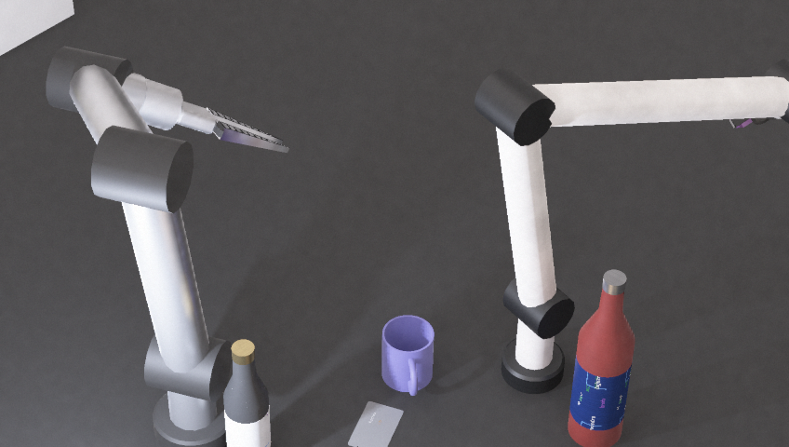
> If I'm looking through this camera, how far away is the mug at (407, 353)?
Roughly 2.60 metres.
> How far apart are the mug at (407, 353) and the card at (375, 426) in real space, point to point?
Looks like 0.11 metres.
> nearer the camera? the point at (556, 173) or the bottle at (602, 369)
The bottle at (602, 369), it seems.
